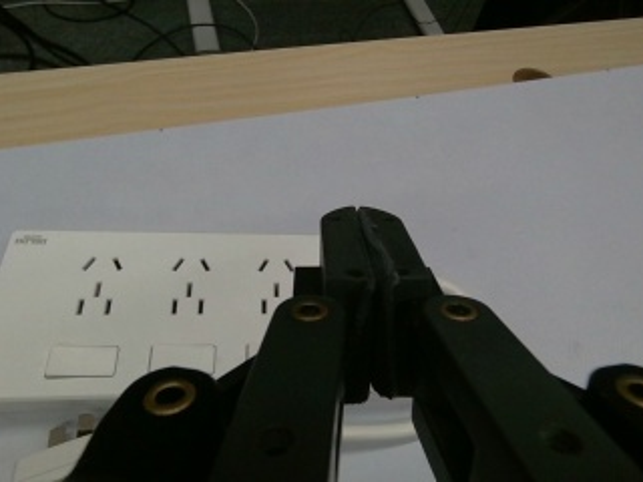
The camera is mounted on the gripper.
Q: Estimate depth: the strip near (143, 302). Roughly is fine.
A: 21 cm
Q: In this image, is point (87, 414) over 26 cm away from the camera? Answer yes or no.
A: no
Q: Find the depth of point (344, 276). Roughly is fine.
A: 8 cm
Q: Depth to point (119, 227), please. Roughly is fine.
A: 26 cm
